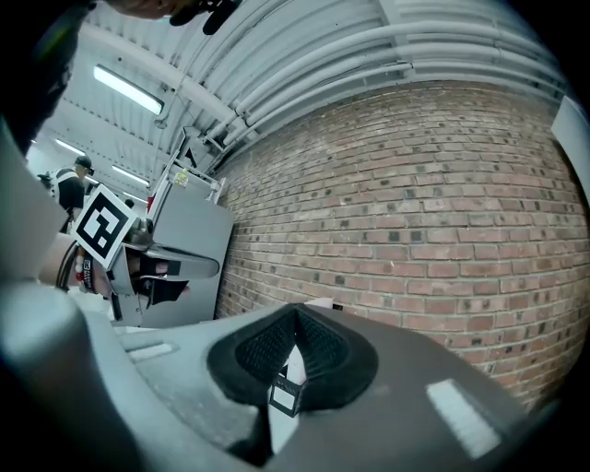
Q1. Is the gap between the camera and the spot at pixel column 293, row 315 smaller than 9.5 inches? Write 1 for yes and 0 for no.
A1. 1

Q2. what is the distance from camera to the spot at pixel column 221, row 194 minus the distance to the spot at pixel column 383, row 136
A2. About 38.1 inches

Q3. Figure out whether the spot at pixel column 382, row 153 or the spot at pixel column 414, row 298 is nearer the camera.
A3. The spot at pixel column 414, row 298

Q4. Report the depth value at the spot at pixel column 423, row 221.
A4. About 15.9 inches

Q5. How far away from the viewer does the spot at pixel column 383, row 202 sit?
A5. About 20.3 inches

